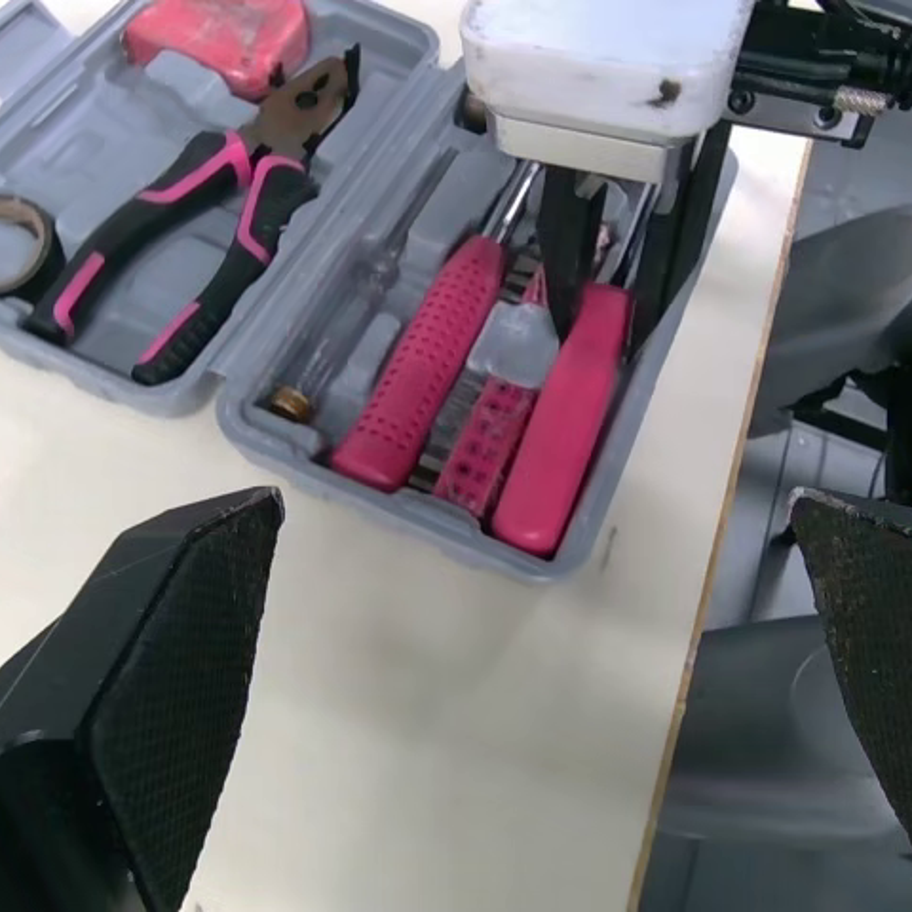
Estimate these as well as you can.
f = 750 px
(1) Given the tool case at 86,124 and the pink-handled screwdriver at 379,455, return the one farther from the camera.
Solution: tool case
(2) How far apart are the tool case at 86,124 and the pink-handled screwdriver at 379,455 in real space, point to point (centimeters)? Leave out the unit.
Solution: 17.5
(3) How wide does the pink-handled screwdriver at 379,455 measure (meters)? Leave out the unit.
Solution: 0.021
